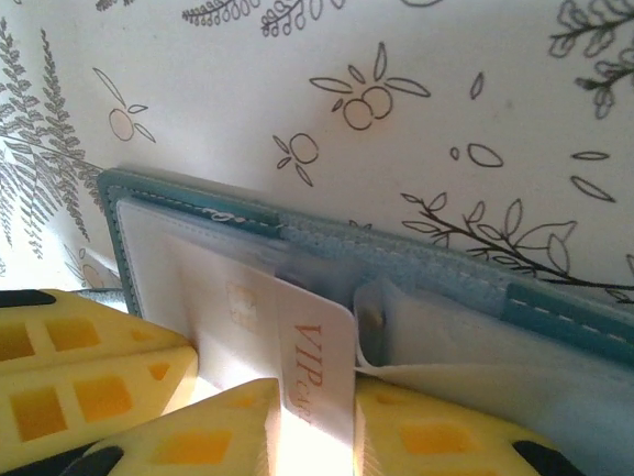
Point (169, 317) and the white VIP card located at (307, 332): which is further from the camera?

Point (169, 317)

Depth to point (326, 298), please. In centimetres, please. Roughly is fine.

8 centimetres

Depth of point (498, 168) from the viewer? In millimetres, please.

61 millimetres

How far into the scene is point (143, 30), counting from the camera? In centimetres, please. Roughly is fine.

8 centimetres

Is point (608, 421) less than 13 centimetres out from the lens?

Yes

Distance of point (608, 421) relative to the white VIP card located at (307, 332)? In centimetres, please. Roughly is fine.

5 centimetres

